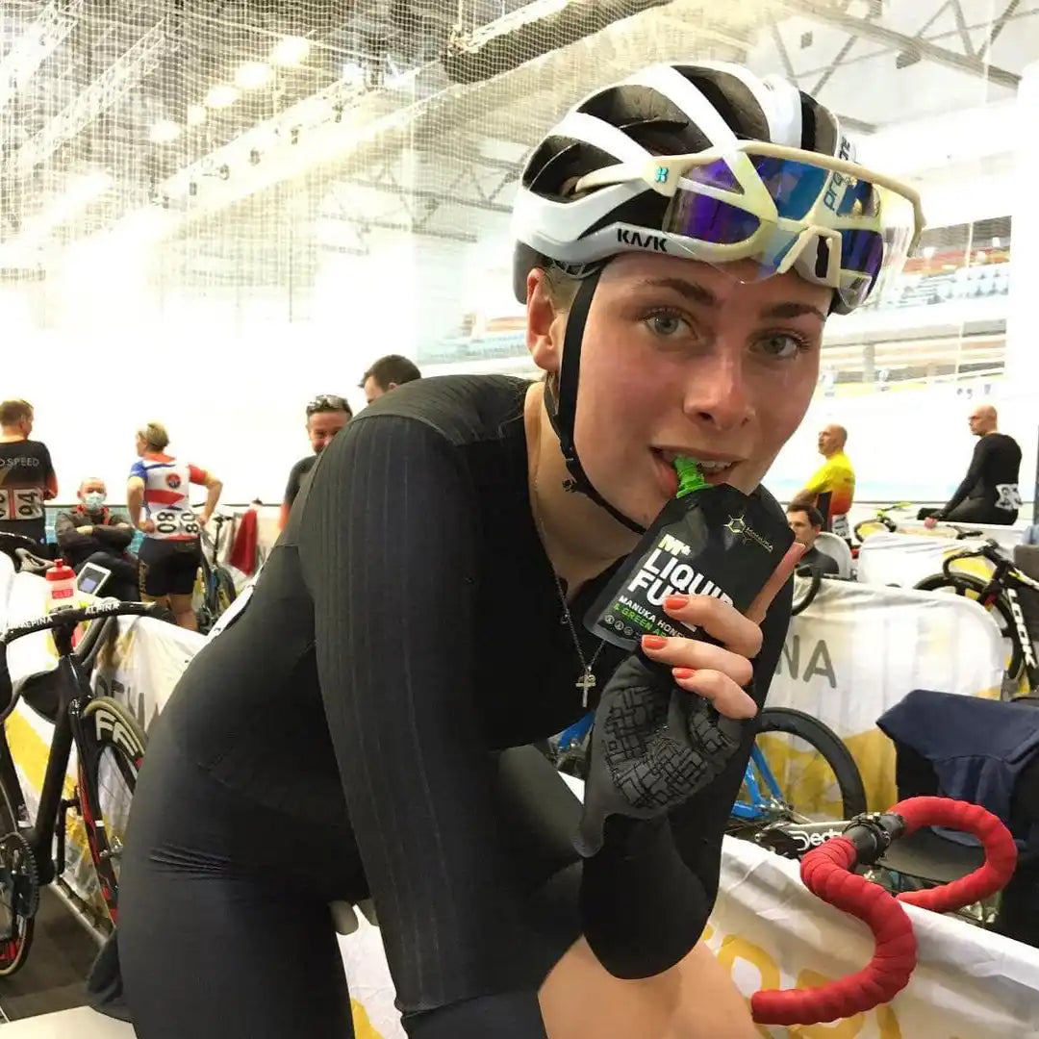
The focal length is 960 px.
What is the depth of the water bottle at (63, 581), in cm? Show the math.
Edge pixels: (58, 559), (64, 607)
Actual span ≈ 13.9 cm
Span in the image = √((64 − 58)² + (607 − 559)²) = 48 px
Distance from the camera = focal length × actual span ÷ span in the image = 960 × 13.9 ÷ 48 = 278.0 cm
